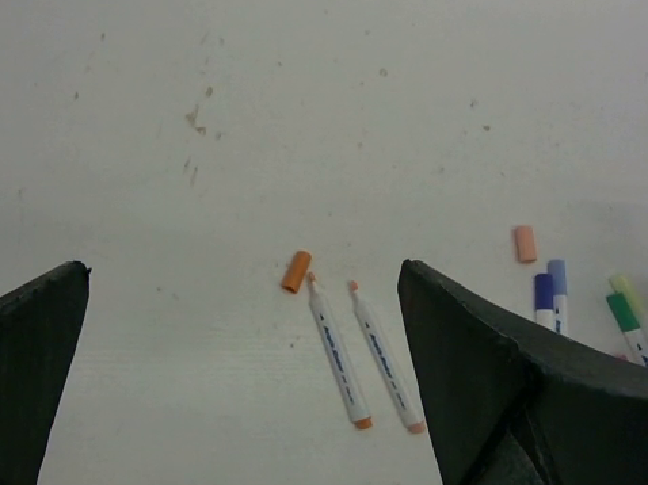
> From the TCP, which is closer: the white pen @ x=369, y=316 or the green cap @ x=618, y=305?
The white pen is the closer one.
> Do we move right or left to line up with the orange cap @ x=293, y=278?
right
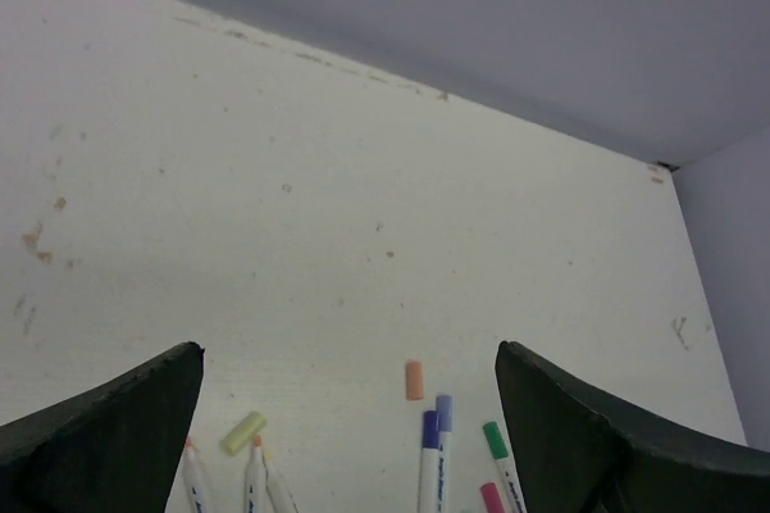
> From the TCP, which is closer: the green cap @ x=499, y=449 or the periwinkle-blue plastic pen cap @ x=431, y=417?
The periwinkle-blue plastic pen cap is the closer one.
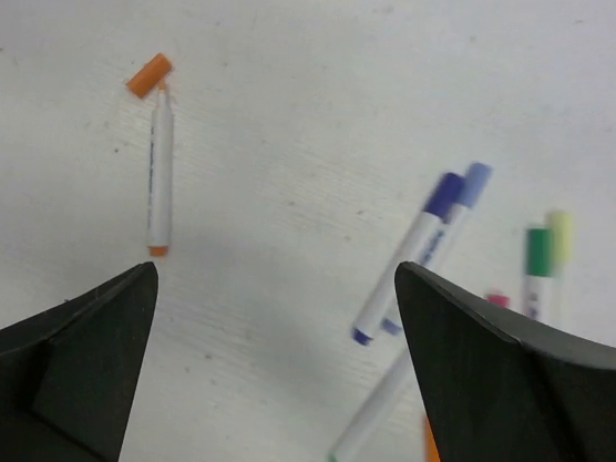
> From the TCP, which is closer: the green cap @ x=537, y=237 or the white pen @ x=163, y=119?
The white pen is the closer one.
